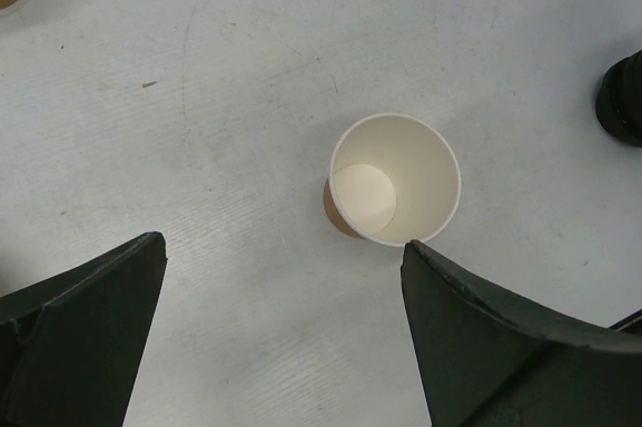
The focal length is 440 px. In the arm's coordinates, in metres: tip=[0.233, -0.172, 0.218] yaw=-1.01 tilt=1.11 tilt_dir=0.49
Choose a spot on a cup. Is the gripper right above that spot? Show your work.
Cup: pixel (393, 186)
Where the gripper would land: (256, 272)
Offset right in the image: about 0.114 m
Offset up in the image: about 0.074 m
Image right, in the arm's axes = (cos(yaw), sin(yaw)) = (cos(-1.01), sin(-1.01)) = (0.532, -0.847)
Image up, in the arm's axes = (-sin(yaw), cos(yaw)) = (0.847, 0.532)
Move = offset right * image right + offset up * image up = 0.114 * (0.532, -0.847) + 0.074 * (0.847, 0.532) = (0.123, -0.057) m
New position = tip + move = (0.233, -0.172) + (0.123, -0.057) = (0.356, -0.229) m
Length of the move = sqrt(0.123^2 + (-0.057)^2) = 0.136 m
Lined up (within 0.02 m)? 0.136 >= 0.02, so no
